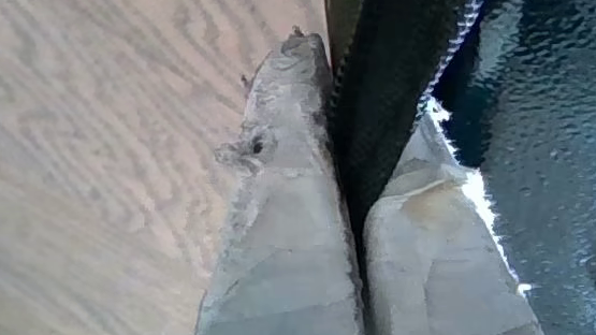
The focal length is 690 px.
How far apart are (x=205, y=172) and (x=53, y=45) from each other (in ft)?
0.358

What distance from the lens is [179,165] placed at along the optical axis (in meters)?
0.400

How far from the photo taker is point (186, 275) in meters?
0.460

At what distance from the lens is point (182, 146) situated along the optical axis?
391 mm

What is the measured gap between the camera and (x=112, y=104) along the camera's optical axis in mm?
382

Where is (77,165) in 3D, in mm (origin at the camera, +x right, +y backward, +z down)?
(-133, -417, -1)

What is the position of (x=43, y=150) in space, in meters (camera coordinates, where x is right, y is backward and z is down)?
(-0.153, -0.414, -0.010)

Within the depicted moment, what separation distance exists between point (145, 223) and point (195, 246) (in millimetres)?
35

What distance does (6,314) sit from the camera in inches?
20.75

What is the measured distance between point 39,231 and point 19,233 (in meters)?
0.016

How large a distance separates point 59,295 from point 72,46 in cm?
21.5

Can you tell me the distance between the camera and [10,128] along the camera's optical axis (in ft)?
1.338

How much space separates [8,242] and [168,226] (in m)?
0.126

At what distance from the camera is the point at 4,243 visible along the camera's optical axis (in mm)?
477

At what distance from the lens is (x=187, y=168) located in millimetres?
400

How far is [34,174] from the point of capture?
1.405 feet

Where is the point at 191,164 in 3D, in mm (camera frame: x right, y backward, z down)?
(-61, -399, -2)
